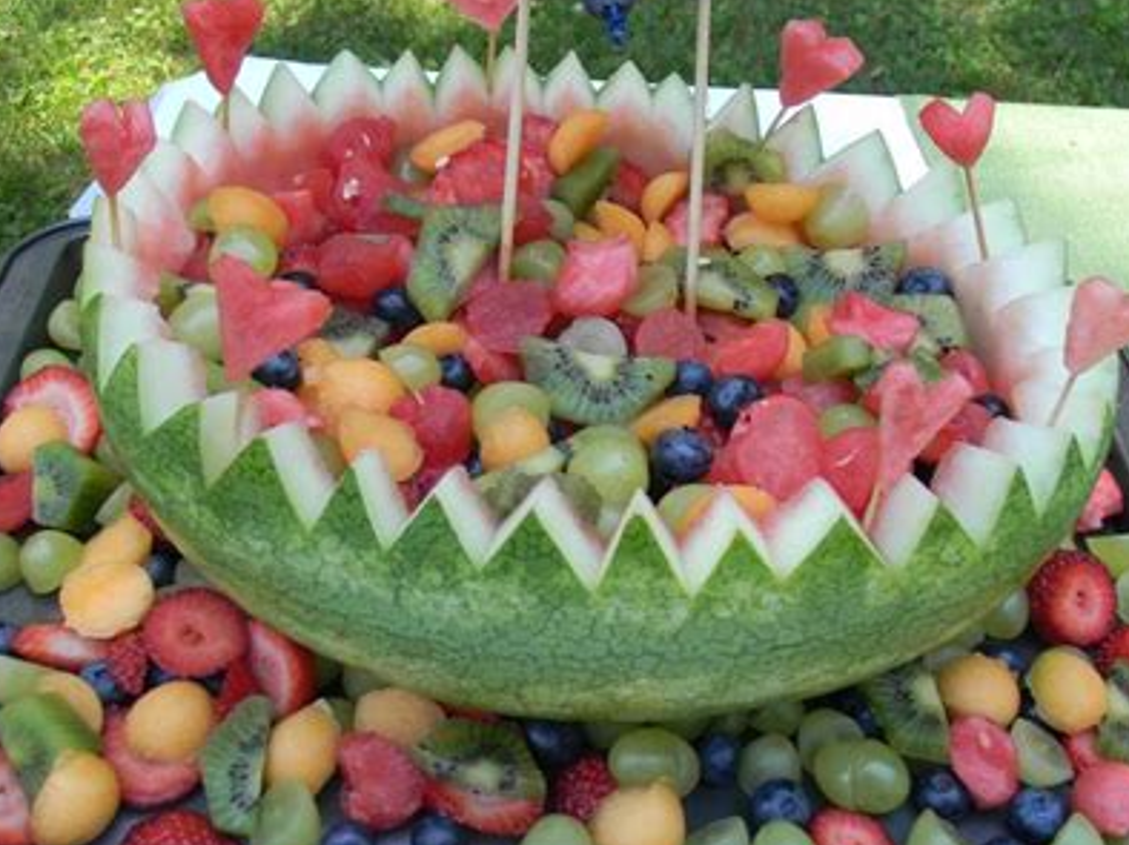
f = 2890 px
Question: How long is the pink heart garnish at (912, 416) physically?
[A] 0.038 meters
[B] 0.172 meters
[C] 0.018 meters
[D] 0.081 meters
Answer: A

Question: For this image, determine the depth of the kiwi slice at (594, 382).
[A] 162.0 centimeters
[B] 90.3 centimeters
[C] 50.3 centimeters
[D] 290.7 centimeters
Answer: B

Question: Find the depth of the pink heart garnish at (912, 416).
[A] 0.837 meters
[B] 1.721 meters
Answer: A

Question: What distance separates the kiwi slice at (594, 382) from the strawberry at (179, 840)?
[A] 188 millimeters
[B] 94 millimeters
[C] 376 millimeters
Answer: A

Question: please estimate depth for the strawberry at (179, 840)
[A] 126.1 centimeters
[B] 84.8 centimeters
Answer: B

